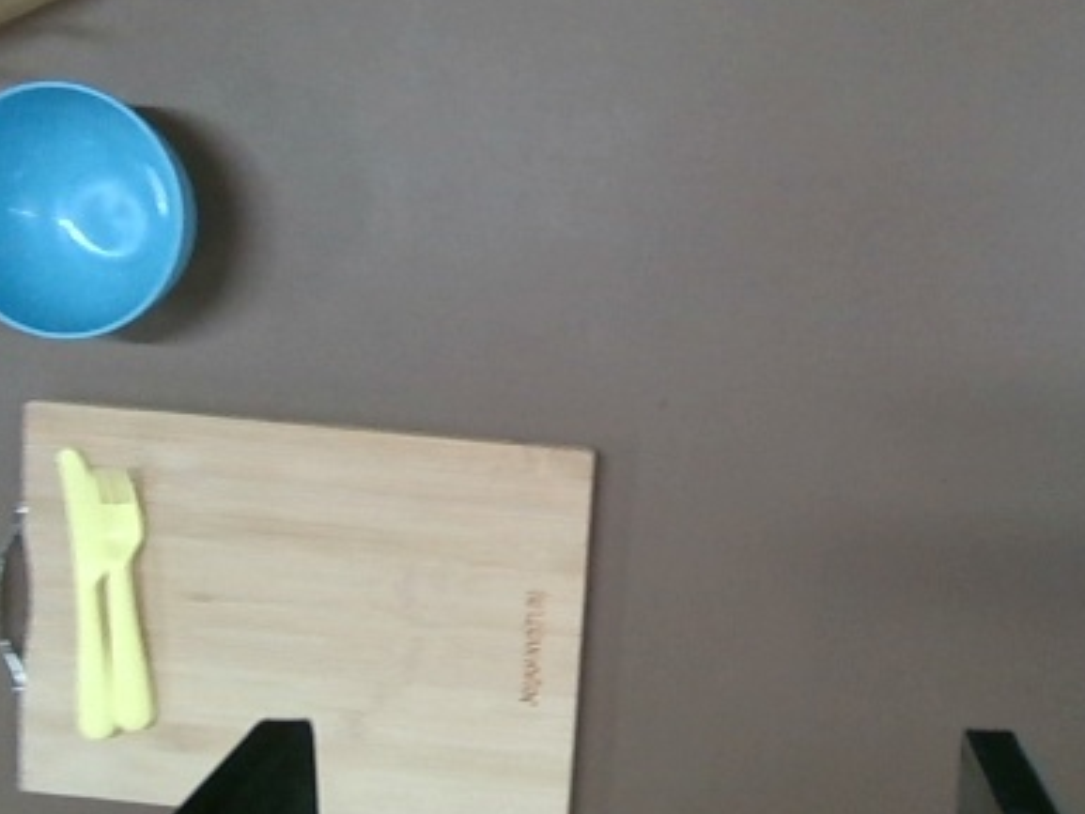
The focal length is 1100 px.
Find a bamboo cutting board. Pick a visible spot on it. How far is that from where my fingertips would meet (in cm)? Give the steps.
Where the fingertips would meet: pixel (639, 791), depth ≈ 16.4 cm
Bamboo cutting board: pixel (370, 584), depth ≈ 63.1 cm
Forward = object depth - fingertip depth = 63.1 - 16.4 = 46.7 cm
Right of the fingertips ≈ -18.5 cm
Down from the fingertips ≈ 5.7 cm
Distance = √(forward² + right² + down²) = √(46.7² + (-18.5)² + 5.7²) = 50.6 cm
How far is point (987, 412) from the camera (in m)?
0.63
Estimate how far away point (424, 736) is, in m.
0.64
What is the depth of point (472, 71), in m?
0.61
